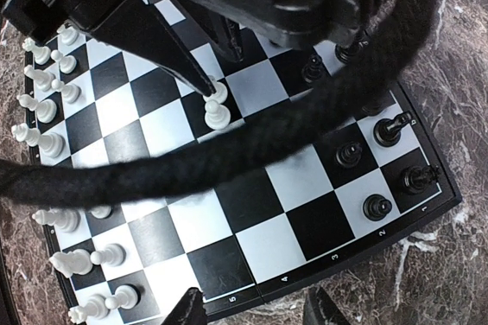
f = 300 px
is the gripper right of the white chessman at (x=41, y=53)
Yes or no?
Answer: yes
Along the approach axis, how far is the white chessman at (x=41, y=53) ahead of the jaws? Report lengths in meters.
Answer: Roughly 0.165 m ahead of the tips.
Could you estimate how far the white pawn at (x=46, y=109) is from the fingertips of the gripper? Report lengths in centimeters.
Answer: 21.1 cm from the fingertips.
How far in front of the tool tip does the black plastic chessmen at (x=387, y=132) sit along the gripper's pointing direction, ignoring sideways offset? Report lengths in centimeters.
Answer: Something like 8.6 cm.
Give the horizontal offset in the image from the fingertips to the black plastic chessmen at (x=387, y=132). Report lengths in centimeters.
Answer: 7.6 cm right, roughly.
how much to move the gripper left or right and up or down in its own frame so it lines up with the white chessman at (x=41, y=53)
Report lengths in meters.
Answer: It's 0.193 m left and 0.076 m up.
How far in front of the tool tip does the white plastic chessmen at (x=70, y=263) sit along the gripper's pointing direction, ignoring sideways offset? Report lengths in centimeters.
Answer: Roughly 4.6 cm.
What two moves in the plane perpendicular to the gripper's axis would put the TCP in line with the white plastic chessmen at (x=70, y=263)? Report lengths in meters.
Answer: Shift 0.117 m left and 0.044 m down.
